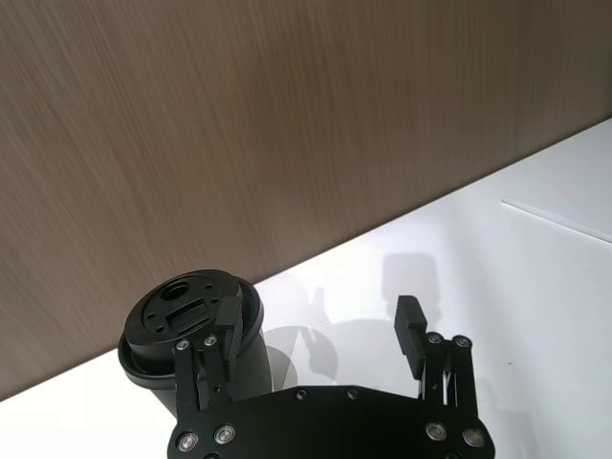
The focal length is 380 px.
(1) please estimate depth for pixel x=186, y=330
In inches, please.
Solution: 8.2 inches
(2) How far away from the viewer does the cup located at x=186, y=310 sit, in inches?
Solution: 9.0 inches
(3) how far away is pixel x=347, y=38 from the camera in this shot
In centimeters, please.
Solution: 35.9 centimeters
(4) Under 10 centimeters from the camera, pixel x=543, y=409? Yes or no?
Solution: no
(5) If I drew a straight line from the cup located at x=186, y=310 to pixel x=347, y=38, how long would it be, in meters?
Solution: 0.290 meters
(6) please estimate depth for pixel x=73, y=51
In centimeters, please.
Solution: 27.3 centimeters
